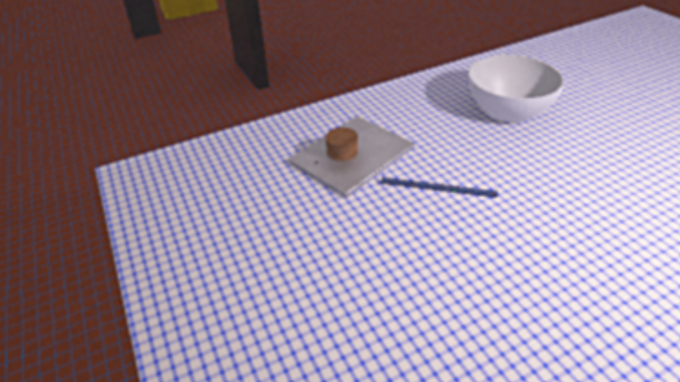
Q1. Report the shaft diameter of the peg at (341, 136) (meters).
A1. 0.053 metres

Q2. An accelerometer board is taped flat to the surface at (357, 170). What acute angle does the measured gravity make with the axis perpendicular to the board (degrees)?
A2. 1 deg

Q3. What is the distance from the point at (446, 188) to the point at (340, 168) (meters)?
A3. 0.165 metres

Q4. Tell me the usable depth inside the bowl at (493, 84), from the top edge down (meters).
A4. 0.069 metres

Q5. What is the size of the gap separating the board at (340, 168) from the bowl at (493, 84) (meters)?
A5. 0.143 metres

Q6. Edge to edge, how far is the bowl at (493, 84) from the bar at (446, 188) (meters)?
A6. 0.170 metres

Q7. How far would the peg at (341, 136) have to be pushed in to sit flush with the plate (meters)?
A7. 0.031 metres

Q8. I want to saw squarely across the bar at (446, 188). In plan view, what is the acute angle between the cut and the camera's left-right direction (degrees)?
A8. 76 deg

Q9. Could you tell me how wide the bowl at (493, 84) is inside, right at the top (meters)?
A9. 0.154 metres

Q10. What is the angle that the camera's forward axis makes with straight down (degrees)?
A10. 49 deg

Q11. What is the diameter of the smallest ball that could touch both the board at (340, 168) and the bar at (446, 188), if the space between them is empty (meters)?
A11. 0.012 metres

